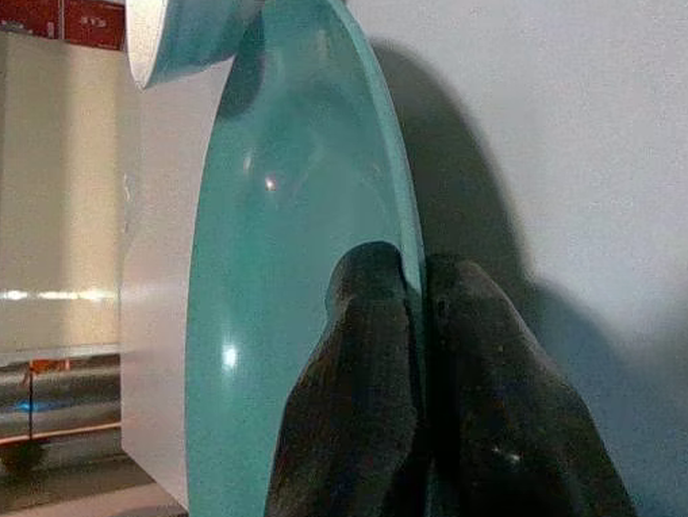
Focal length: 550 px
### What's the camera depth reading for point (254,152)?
21.7 cm

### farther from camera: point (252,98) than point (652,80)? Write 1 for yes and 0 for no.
1

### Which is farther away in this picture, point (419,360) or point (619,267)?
Point (619,267)

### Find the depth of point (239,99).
20.2 cm

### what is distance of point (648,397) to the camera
9.0 cm

